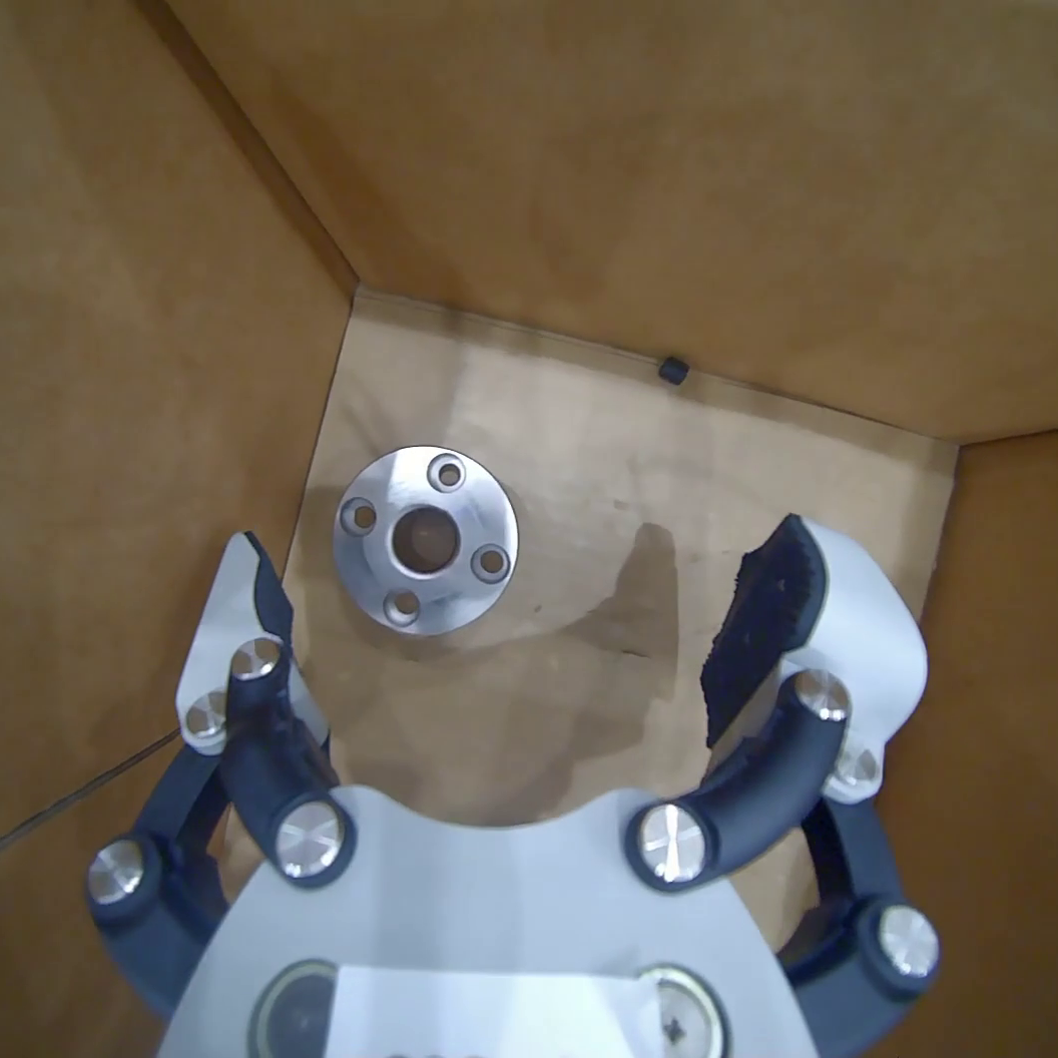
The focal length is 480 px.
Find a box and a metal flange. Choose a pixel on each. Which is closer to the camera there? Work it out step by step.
Box: at (685, 199), depth ≈ 8.7 cm
Metal flange: at (466, 500), depth ≈ 15.6 cm
Depths: 8.7 < 15.6
Closer to the camera: box
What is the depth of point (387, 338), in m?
0.162
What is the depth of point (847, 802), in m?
0.069
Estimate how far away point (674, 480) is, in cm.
16.0
